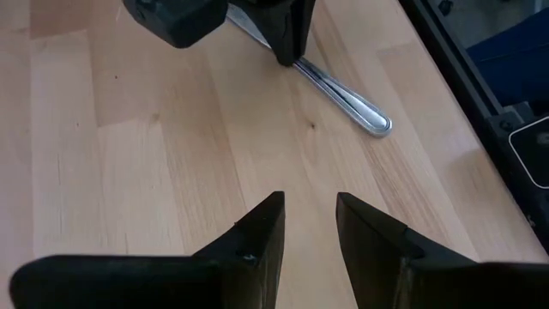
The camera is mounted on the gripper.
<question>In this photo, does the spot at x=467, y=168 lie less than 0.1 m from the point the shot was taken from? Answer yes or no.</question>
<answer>No.</answer>
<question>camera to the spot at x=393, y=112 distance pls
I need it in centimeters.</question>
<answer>21.8</answer>
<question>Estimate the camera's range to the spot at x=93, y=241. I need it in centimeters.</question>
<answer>18.1</answer>
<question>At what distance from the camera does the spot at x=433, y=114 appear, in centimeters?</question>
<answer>21.9</answer>
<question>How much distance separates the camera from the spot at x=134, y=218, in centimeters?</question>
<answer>18.6</answer>
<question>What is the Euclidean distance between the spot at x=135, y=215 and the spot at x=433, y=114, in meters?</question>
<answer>0.234</answer>
